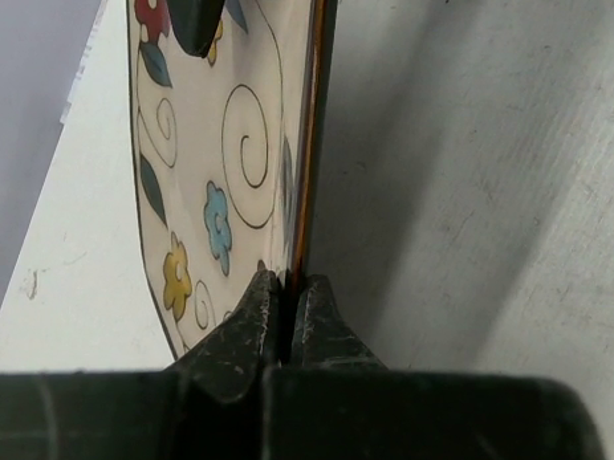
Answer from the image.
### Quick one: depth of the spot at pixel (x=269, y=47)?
14.3 centimetres from the camera.

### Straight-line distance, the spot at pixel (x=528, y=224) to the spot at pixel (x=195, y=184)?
About 13.7 centimetres, straight-line.

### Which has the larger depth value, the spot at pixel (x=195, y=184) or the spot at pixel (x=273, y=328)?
The farther one is the spot at pixel (x=195, y=184).

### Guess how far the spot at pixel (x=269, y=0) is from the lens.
About 13.6 centimetres.

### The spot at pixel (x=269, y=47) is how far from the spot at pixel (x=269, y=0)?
About 1.2 centimetres, straight-line.

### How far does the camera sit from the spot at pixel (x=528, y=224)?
Its depth is about 18.3 centimetres.

